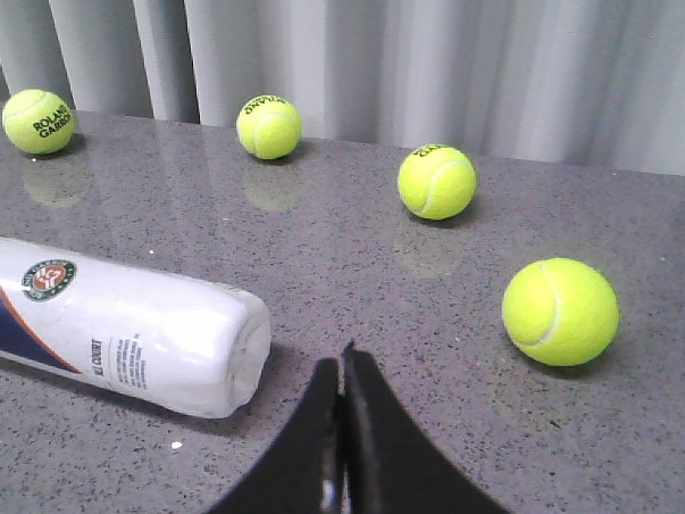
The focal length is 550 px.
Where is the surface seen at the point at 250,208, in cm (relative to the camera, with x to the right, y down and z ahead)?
(-8.6, -4.5, 51.6)

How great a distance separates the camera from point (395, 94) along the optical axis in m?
0.620

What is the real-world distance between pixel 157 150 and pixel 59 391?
1.169 ft

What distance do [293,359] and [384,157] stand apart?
1.053 ft

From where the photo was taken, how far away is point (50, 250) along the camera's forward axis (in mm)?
331

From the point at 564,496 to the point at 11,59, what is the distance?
77.0 centimetres

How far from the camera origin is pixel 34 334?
298 mm

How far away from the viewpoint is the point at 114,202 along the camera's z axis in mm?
524

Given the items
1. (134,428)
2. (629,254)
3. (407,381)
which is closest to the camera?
(134,428)

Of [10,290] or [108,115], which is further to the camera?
[108,115]

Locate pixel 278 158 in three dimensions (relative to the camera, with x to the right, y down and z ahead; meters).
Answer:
(-0.070, -0.108, 0.607)

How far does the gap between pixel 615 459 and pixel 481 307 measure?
0.432ft

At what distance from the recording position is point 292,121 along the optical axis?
0.578 metres

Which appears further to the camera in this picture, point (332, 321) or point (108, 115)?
point (108, 115)

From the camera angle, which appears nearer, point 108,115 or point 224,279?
point 224,279

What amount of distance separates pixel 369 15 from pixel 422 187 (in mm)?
229

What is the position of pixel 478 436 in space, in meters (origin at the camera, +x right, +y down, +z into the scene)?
(0.075, 0.098, 0.308)

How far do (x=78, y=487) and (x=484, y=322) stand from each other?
0.854 ft

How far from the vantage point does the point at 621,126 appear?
58.8 cm

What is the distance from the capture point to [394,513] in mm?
64

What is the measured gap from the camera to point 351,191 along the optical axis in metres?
0.544

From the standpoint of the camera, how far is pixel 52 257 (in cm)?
32.3

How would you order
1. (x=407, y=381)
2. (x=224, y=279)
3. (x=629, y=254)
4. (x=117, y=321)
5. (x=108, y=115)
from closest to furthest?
(x=117, y=321) → (x=407, y=381) → (x=224, y=279) → (x=629, y=254) → (x=108, y=115)
